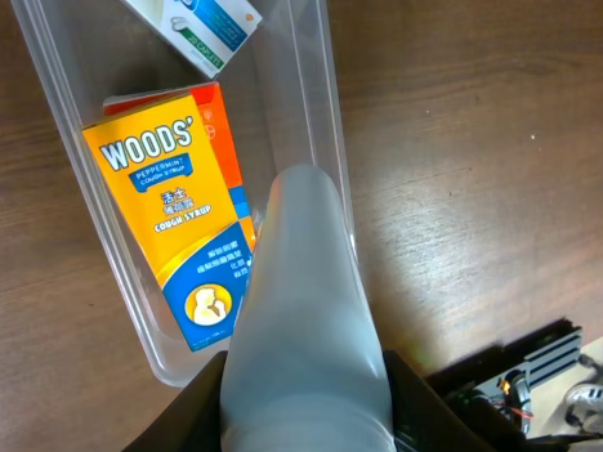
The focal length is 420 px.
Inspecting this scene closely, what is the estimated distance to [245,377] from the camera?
7.6cm

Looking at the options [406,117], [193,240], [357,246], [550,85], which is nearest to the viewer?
[193,240]

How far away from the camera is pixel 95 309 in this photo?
12.23 inches

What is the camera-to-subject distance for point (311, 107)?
324 millimetres

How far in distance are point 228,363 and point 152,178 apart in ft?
0.516

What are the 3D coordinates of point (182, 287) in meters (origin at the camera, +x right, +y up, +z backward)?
(-0.068, -0.035, -0.239)

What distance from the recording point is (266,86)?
1.007ft

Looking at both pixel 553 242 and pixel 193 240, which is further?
pixel 553 242

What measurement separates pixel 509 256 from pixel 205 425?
0.463m

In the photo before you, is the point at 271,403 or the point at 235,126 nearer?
the point at 271,403

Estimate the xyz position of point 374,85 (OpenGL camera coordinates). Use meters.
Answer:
(0.059, 0.114, -0.337)

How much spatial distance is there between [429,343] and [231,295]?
28.5 centimetres

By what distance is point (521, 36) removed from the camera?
376mm

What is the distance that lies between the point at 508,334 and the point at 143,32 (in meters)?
0.492

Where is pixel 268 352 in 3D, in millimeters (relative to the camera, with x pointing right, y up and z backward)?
(-6, -24, -78)

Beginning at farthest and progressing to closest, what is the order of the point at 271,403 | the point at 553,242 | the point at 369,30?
the point at 553,242, the point at 369,30, the point at 271,403

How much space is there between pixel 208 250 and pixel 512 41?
1.096ft

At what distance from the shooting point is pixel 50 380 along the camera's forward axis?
1.030 ft

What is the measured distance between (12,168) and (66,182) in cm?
3.1

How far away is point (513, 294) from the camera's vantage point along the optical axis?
480 millimetres

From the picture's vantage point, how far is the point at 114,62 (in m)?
0.267

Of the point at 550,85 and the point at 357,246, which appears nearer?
the point at 357,246

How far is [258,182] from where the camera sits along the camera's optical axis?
0.326m
